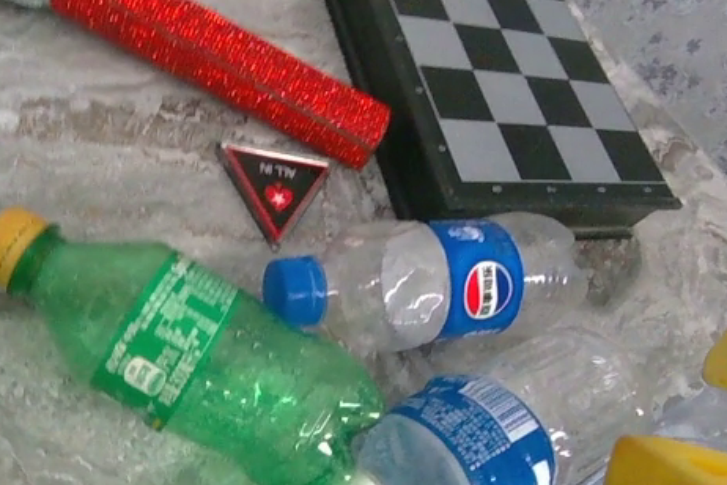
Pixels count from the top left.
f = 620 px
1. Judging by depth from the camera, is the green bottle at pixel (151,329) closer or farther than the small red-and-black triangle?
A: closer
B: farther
A
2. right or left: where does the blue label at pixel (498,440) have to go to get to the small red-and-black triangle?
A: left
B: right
A
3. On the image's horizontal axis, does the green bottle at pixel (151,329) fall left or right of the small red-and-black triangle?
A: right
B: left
B
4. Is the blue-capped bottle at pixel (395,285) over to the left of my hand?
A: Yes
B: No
B
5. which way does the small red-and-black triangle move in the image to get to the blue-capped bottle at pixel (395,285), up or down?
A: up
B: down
B
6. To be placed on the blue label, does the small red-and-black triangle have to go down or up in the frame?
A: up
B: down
B
